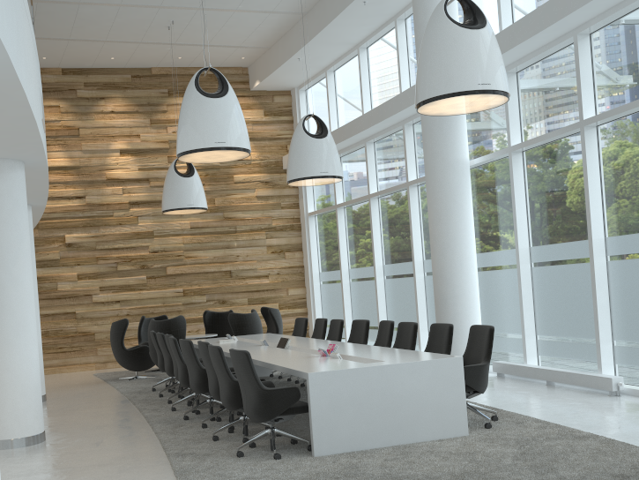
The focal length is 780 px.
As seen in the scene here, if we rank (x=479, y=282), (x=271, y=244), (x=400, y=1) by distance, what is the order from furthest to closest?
(x=271, y=244) > (x=400, y=1) > (x=479, y=282)

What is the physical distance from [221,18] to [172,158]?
3818mm

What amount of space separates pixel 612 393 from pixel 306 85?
440 inches

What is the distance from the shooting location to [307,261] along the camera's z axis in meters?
18.3

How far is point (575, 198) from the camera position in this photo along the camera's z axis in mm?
9984

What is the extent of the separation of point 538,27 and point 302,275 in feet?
32.6

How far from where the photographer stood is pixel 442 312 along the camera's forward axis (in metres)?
11.5

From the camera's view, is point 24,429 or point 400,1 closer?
point 24,429

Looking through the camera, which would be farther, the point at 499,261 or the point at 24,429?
the point at 499,261

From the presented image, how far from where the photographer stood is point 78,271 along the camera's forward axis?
55.7 ft

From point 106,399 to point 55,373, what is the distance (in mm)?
5572

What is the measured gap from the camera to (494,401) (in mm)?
9098

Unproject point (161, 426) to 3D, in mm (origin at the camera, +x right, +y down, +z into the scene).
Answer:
(-1800, 2127, 8730)

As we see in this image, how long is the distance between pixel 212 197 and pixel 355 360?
10764 millimetres

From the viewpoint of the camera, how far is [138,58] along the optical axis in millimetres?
17087

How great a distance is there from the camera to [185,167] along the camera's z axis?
17.9 metres

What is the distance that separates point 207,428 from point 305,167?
474cm

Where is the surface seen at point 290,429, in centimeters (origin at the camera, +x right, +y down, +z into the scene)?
(-30, 197, 803)

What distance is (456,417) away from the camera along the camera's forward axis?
23.4 feet

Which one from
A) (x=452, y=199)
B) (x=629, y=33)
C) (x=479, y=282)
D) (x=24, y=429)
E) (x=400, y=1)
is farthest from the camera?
(x=400, y=1)

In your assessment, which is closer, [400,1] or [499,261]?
[499,261]

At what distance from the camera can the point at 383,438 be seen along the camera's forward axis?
6876 mm

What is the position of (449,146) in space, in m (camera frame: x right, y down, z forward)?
(1.88, -1.34, 11.57)
